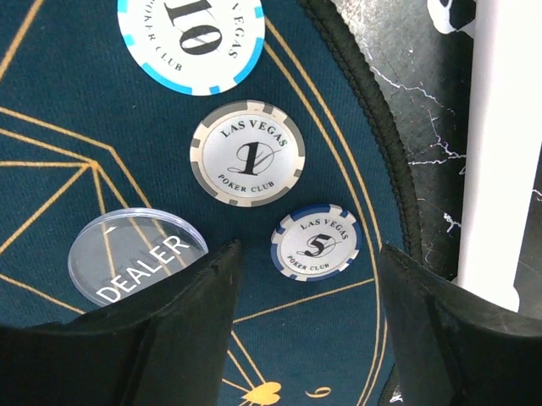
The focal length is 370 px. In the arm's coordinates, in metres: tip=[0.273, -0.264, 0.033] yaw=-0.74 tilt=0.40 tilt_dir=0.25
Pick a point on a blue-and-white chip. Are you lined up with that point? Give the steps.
Blue-and-white chip: pixel (192, 38)
Spot straight below the gripper: (305, 240)
Offset right in the image ≈ -0.033 m
Offset up in the image ≈ 0.079 m
Image right, in the arm's axes = (cos(yaw), sin(yaw)) = (cos(-0.74), sin(-0.74)) = (0.738, -0.674)
Image up, in the arm's axes = (-sin(yaw), cos(yaw)) = (0.674, 0.738)
Move = offset right · image right + offset up · image up = -0.033 · (0.738, -0.674) + 0.079 · (0.674, 0.738) = (0.029, 0.081) m
Target = tip + move = (0.273, -0.264) + (0.029, 0.081) = (0.302, -0.183) m
Length of the move = √(0.029² + 0.081²) = 0.086 m
Lined up (within 0.02 m)? 0.086 ≥ 0.02, so no
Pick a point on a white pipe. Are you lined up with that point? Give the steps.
White pipe: pixel (519, 24)
Spot straight below the gripper: (305, 240)
Offset right in the image ≈ 0.063 m
Offset up in the image ≈ 0.083 m
Image right, in the arm's axes = (cos(yaw), sin(yaw)) = (cos(-0.74), sin(-0.74)) = (0.738, -0.674)
Image up, in the arm's axes = (-sin(yaw), cos(yaw)) = (0.674, 0.738)
Move = offset right · image right + offset up · image up = 0.063 · (0.738, -0.674) + 0.083 · (0.674, 0.738) = (0.102, 0.019) m
Target = tip + move = (0.273, -0.264) + (0.102, 0.019) = (0.375, -0.245) m
Length of the move = √(0.102² + 0.019²) = 0.104 m
Lined up (within 0.02 m)? 0.104 ≥ 0.02, so no
